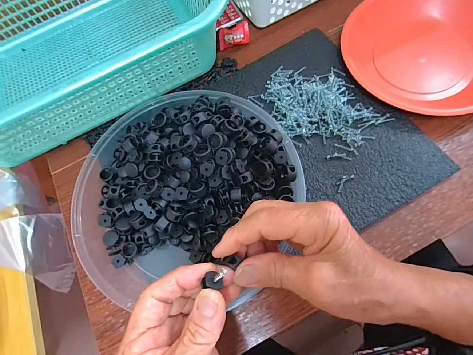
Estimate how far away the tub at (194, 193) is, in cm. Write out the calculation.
Opposite edges: (77, 258), (284, 131)
Real size: about 24.9 cm
Apparent size = sqrt((284 - 77)^2 + (258 - 131)^2) = 243 px
Focal length: about 270 px
Depth = focal length * real size / apparent size = 270 * 24.9 / 243 = 27.7 cm
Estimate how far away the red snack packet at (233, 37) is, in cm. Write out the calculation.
Opposite edges: (218, 39), (249, 31)
Real size: about 4.5 cm
Apparent size = sqrt((249 - 218)^2 + (39 - 31)^2) = 32 px
Depth = focal length * real size / apparent size = 270 * 4.5 / 32 = 38.0 cm
